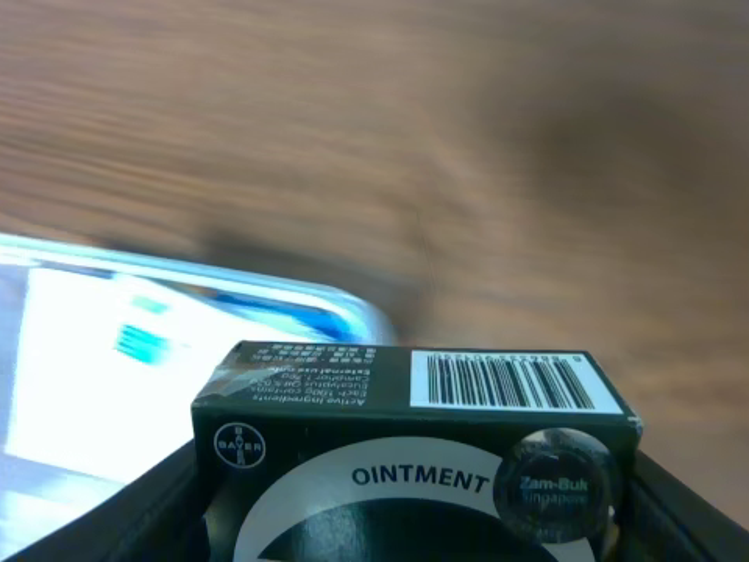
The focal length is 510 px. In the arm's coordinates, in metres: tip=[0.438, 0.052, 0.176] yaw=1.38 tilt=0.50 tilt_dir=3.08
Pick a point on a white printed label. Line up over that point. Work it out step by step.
White printed label: pixel (459, 381)
Spot straight below the gripper: (411, 464)
Gap right in the picture ≈ 0.009 m
Gap up in the picture ≈ 0.018 m
Picture right, in the arm's axes = (cos(yaw), sin(yaw)) = (cos(1.38), sin(1.38)) = (0.190, 0.982)
Picture up, in the arm's axes = (-sin(yaw), cos(yaw)) = (-0.982, 0.190)
Move = gap right × picture right + gap up × picture up = 0.009 × (0.190, 0.982) + 0.018 × (-0.982, 0.190) = (-0.016, 0.012) m
New position = tip + move = (0.438, 0.052) + (-0.016, 0.012) = (0.422, 0.064) m
Length of the move = √((-0.016)² + 0.012²) = 0.02000 m
Already lined up (within 0.02 m)? 0.02000 ≥ 0.02, so no
